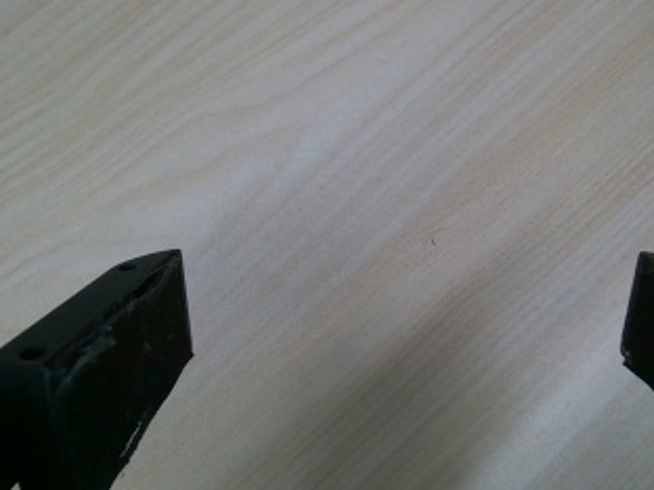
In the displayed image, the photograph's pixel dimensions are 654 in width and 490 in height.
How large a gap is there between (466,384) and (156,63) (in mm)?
158

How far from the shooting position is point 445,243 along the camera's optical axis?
0.147 metres

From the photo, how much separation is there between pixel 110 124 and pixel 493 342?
0.500 ft

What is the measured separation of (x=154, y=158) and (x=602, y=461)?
0.174 metres

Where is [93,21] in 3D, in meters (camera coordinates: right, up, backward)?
(-0.090, 0.086, -0.183)

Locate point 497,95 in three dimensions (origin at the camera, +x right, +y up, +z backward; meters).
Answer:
(0.062, 0.054, -0.159)

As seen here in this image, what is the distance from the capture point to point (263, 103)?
167 mm

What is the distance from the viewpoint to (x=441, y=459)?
0.130 metres

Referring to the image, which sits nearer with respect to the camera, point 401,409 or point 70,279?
point 401,409

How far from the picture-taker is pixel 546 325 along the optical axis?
0.137 meters

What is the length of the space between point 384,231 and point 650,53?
122mm

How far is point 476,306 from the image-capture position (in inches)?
5.54

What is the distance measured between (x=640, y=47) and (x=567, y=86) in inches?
1.35

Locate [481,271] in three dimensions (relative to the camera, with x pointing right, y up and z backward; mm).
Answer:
(50, -8, -143)

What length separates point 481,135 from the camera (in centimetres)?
15.6

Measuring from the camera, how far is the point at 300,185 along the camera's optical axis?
0.516ft

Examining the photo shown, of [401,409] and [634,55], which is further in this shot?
[634,55]

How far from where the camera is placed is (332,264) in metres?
0.149

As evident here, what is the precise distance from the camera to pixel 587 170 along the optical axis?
0.149 metres
